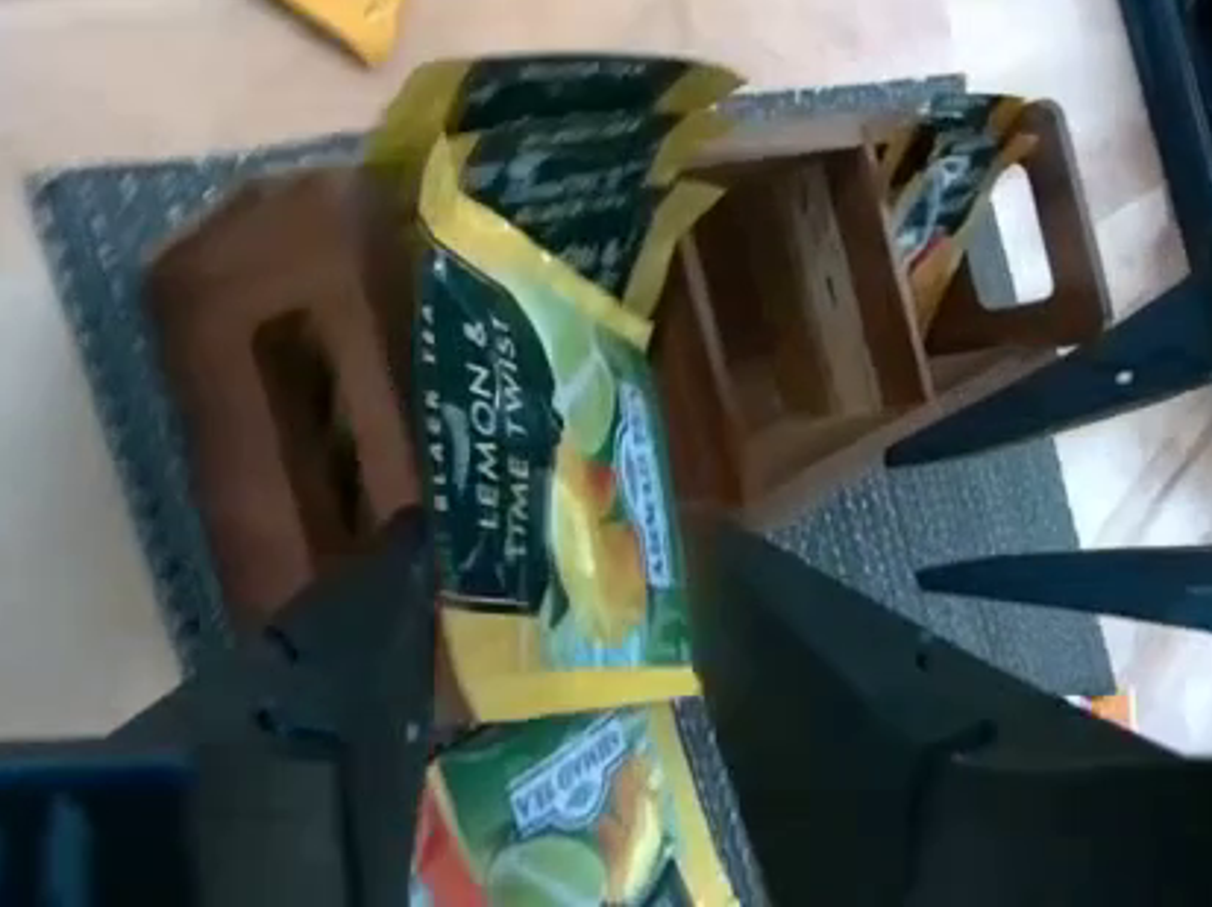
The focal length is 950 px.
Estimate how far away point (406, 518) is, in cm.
10.3
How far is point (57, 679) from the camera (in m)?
0.145
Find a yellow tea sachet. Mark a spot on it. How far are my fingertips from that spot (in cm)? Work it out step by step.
Where the fingertips would meet: pixel (578, 553), depth ≈ 11.0 cm
Yellow tea sachet: pixel (556, 538), depth ≈ 12.0 cm
Ahead = object depth − fingertip depth = 12.0 − 11.0 = 1.0 cm
Right of the fingertips ≈ -0.2 cm
Down from the fingertips ≈ 0.0 cm
Distance = √(ahead² + right² + down²) = √(1.0² + (-0.2)² + 0.0²) = 1.0 cm
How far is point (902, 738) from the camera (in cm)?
6.3
